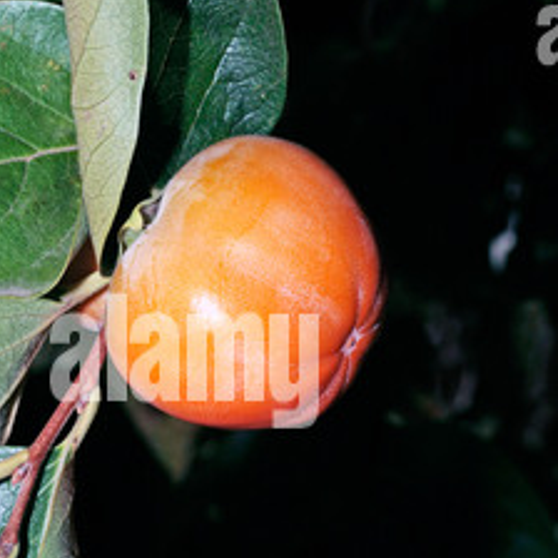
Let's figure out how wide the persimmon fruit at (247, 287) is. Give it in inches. 2.8 in wide.
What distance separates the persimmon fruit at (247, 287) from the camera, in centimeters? It's about 44.3 cm away.
